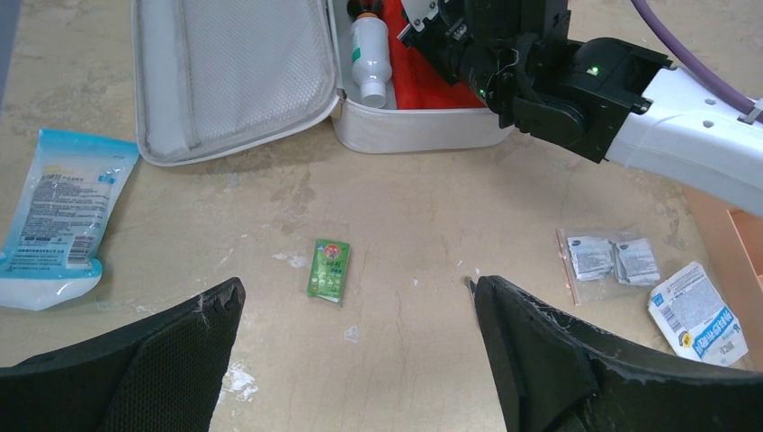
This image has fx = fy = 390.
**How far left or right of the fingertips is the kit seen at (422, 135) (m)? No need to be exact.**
0.05 to the right

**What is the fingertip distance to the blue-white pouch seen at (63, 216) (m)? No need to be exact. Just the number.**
0.36

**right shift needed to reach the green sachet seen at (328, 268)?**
no

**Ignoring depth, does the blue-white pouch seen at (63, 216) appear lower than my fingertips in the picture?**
no

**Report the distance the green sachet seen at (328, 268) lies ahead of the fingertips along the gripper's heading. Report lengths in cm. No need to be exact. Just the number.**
14

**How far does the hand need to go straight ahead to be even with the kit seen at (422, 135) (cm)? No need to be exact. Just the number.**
27

